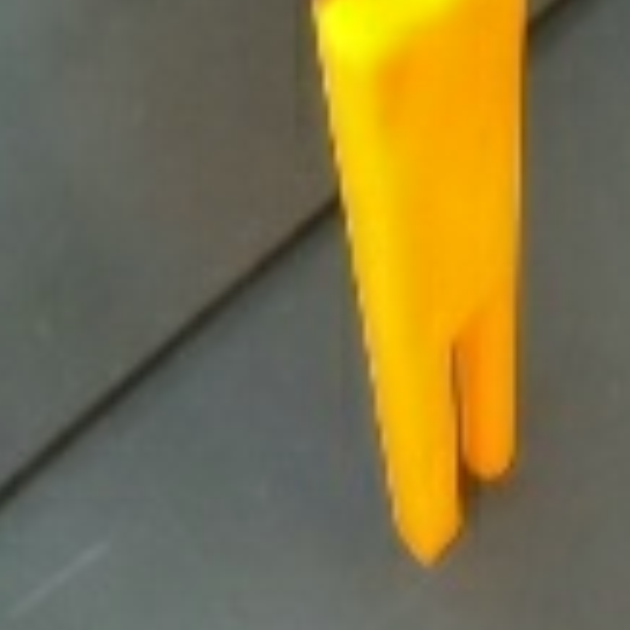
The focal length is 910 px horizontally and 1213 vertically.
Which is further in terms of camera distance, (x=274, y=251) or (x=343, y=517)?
(x=274, y=251)

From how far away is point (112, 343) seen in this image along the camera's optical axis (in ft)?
0.955

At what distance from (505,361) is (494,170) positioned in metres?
0.061

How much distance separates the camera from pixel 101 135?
0.284 metres

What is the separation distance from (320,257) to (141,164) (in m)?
0.063

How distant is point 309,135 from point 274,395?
66 mm

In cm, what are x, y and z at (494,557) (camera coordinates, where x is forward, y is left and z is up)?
(25.6, -5.1, -5.2)

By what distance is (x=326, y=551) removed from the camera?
0.267m

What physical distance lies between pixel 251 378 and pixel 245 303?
0.022 meters

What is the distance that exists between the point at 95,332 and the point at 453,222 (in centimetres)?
14.7

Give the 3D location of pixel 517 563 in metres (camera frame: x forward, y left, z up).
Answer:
(0.254, -0.057, -0.053)

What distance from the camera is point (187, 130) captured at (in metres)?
0.293

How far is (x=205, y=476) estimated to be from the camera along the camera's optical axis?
284mm

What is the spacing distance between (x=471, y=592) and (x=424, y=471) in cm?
4.4

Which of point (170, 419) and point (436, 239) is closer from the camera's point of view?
point (436, 239)

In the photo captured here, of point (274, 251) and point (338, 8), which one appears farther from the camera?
point (274, 251)

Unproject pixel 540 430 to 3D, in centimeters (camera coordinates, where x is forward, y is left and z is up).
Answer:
(27.0, -6.8, -2.6)

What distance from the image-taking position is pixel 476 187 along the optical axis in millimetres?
176

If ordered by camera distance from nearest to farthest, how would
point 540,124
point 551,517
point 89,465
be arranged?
1. point 551,517
2. point 89,465
3. point 540,124

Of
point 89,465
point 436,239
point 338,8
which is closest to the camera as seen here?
point 338,8

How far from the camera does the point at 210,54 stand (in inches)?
11.52

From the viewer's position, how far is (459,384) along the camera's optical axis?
0.789ft

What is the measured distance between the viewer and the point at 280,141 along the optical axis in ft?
0.994
